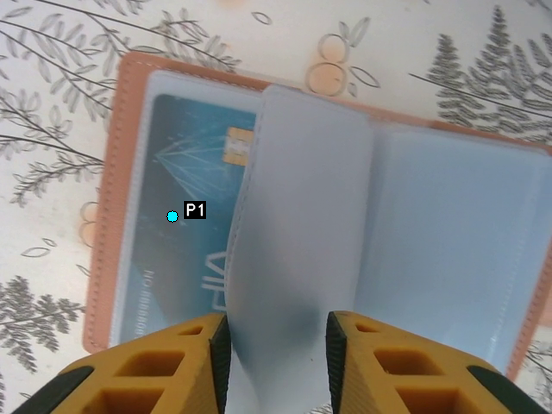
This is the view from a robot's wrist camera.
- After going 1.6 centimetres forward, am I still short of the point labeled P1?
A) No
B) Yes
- B) Yes
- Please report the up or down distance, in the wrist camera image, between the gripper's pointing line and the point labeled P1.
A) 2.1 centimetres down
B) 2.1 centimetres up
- B) 2.1 centimetres up
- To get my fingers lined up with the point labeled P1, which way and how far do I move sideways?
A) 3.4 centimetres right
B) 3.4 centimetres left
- B) 3.4 centimetres left
